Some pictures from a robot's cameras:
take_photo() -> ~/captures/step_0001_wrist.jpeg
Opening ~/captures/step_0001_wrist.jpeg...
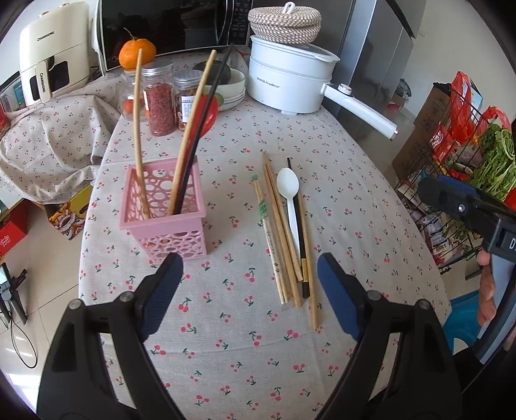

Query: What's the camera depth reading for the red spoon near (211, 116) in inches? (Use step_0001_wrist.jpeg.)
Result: 7.0 inches
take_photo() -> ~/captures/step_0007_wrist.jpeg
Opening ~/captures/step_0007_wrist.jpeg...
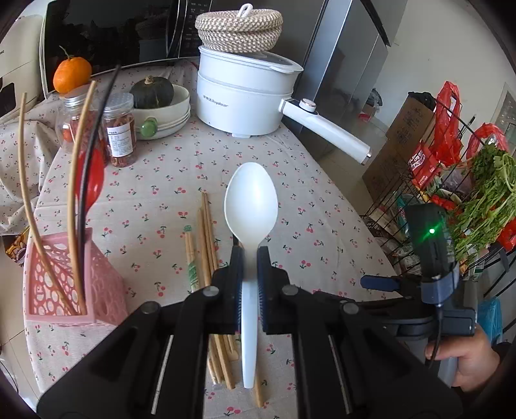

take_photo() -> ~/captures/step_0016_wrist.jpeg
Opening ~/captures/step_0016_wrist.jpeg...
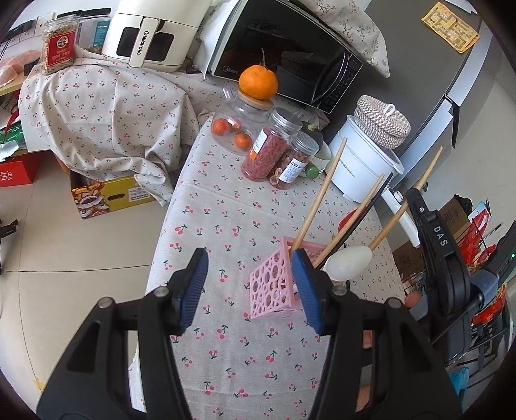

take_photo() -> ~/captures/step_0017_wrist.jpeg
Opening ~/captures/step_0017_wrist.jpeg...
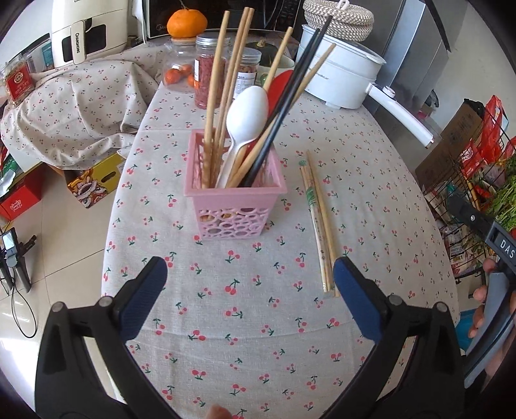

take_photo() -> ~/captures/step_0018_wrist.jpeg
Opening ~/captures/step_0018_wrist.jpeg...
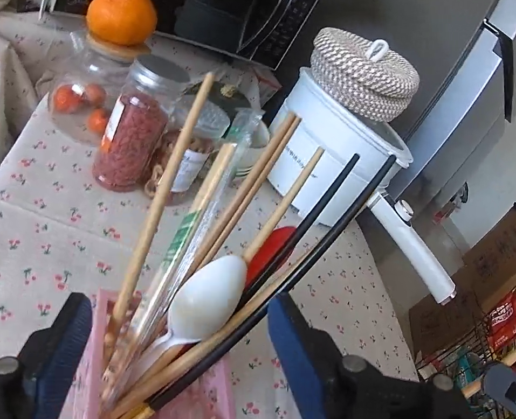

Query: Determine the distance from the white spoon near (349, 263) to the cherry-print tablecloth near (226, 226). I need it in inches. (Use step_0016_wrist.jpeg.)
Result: 7.4 inches
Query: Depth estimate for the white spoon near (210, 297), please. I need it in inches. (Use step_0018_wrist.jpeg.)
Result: 6.2 inches
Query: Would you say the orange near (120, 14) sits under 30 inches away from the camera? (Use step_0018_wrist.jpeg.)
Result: yes
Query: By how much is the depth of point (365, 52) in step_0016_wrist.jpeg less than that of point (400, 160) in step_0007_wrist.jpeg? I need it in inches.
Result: 14.1 inches
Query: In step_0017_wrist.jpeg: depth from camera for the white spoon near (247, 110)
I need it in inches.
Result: 6.0 inches
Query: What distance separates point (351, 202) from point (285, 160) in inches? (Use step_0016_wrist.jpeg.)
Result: 11.5 inches
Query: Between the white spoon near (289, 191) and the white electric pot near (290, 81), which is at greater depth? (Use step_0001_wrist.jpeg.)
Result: the white electric pot
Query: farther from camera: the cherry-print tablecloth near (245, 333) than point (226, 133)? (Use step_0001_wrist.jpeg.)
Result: no
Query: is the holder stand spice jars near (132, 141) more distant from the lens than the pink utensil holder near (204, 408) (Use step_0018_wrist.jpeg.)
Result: yes
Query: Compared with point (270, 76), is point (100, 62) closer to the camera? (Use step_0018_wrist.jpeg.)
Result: yes
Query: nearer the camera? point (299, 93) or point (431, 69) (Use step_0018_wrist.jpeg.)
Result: point (299, 93)
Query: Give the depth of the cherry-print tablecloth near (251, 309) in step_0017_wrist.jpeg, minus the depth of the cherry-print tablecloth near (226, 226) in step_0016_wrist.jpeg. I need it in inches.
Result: -4.6 inches
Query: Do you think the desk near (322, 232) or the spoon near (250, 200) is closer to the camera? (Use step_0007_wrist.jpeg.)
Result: the spoon
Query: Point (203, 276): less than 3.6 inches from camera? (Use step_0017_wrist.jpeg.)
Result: no
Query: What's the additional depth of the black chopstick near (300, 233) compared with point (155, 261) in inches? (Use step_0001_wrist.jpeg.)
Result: 2.2 inches
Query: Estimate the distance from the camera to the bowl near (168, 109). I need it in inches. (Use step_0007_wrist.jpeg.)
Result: 12.2 inches
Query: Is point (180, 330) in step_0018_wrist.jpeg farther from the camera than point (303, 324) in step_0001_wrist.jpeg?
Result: no
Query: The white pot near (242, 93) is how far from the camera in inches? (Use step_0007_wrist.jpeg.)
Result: 13.1 inches
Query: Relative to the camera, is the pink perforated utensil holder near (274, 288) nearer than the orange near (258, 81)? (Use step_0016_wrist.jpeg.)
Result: yes
